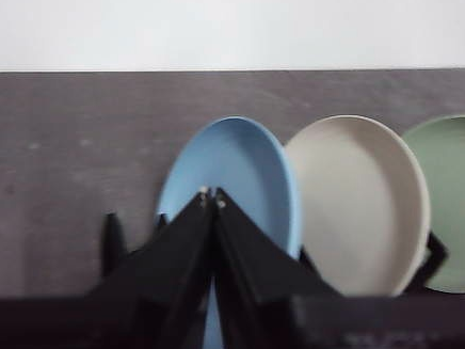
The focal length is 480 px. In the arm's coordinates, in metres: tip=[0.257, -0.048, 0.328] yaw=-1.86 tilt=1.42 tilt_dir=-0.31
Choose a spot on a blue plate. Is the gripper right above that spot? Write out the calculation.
Blue plate: at (241, 175)
Going straight down, the gripper lands: below the picture
Offset right in the picture: about 0.059 m
Offset up in the picture: about 0.267 m
Picture right, in the arm's axes = (cos(yaw), sin(yaw)) = (cos(-1.86), sin(-1.86)) = (-0.285, -0.958)
Picture up, in the arm's axes = (-sin(yaw), cos(yaw)) = (0.958, -0.285)
Move = offset right * picture right + offset up * picture up = 0.059 * (-0.285, -0.958) + 0.267 * (0.958, -0.285) = (0.239, -0.133) m
Target = tip + move = (0.257, -0.048) + (0.239, -0.133) = (0.496, -0.181) m
Distance to move = sqrt(0.239^2 + (-0.133)^2) = 0.274 m
Lined up (within 0.02 m)? 0.274 >= 0.02, so no
